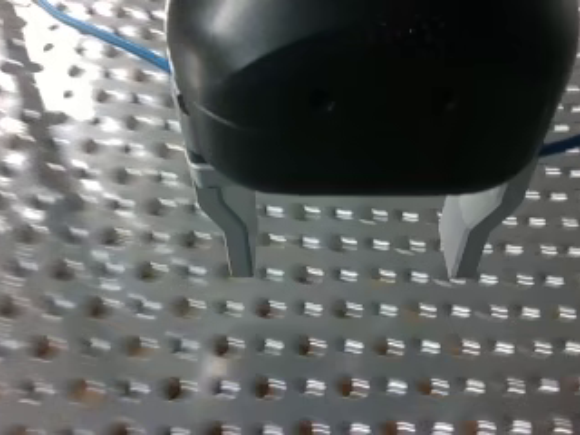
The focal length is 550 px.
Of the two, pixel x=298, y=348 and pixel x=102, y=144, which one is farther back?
Pixel x=102, y=144.
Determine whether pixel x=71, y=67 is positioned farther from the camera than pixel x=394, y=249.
Yes.
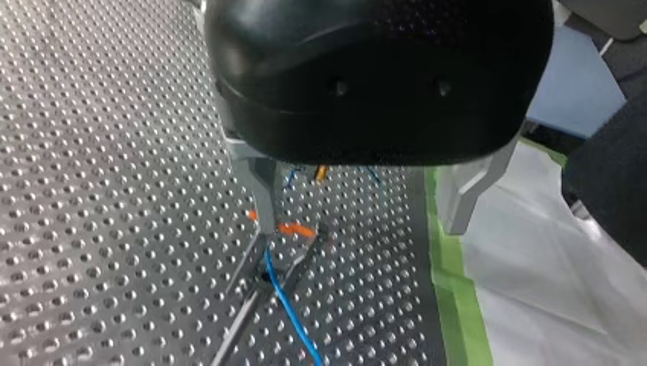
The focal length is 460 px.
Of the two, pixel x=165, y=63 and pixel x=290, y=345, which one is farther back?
Pixel x=165, y=63.
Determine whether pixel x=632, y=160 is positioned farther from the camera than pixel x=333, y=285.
Yes.
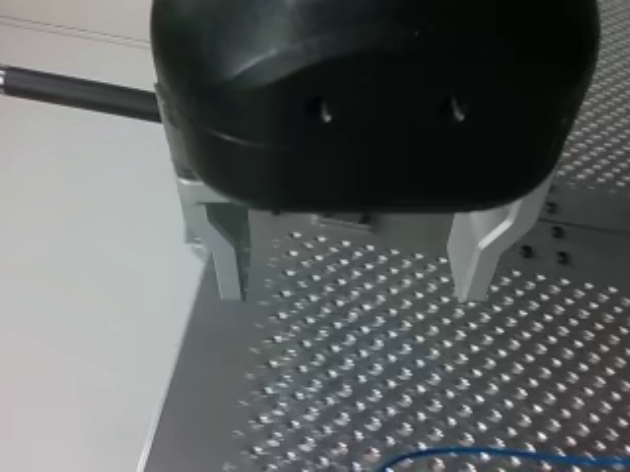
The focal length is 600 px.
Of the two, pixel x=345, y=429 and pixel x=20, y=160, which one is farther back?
Pixel x=20, y=160.
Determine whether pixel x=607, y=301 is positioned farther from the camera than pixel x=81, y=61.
No.
